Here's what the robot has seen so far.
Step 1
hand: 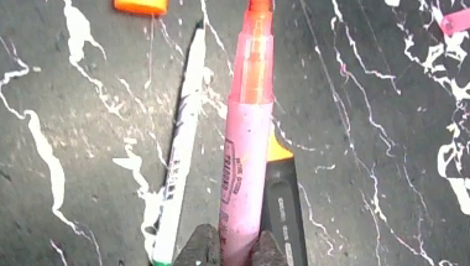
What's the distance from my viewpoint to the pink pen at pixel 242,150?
12.9 cm
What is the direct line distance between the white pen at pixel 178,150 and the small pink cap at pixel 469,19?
21.0 cm
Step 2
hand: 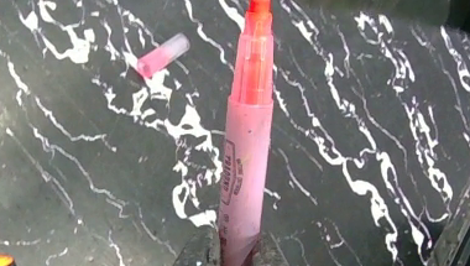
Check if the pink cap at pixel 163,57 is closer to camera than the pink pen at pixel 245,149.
no
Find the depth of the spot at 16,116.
28.2 cm
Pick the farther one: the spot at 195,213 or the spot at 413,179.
the spot at 413,179
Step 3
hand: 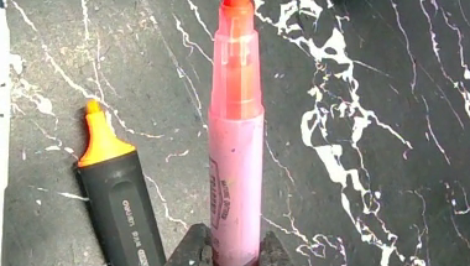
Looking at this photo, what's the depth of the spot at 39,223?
23.7 cm
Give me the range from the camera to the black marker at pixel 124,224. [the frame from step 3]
24.2 cm
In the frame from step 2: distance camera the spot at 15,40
29.4 cm
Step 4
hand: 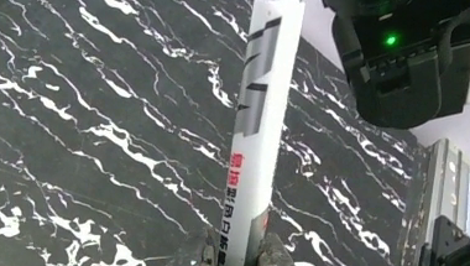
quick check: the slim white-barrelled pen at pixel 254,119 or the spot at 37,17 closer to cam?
the slim white-barrelled pen at pixel 254,119
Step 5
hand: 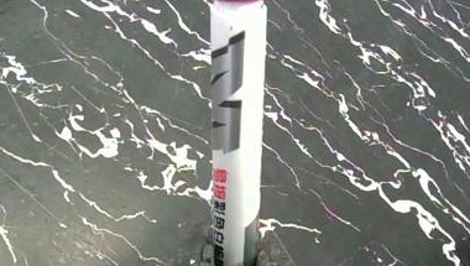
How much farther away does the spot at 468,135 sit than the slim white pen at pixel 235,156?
44.9 cm
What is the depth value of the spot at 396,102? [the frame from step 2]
51.7 cm
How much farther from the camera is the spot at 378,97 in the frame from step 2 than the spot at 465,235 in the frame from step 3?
12.4 cm
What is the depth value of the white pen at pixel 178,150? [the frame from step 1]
27.3 cm
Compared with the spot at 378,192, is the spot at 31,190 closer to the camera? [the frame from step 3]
yes
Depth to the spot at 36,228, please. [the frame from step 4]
37.1 cm
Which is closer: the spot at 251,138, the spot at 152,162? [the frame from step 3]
the spot at 251,138
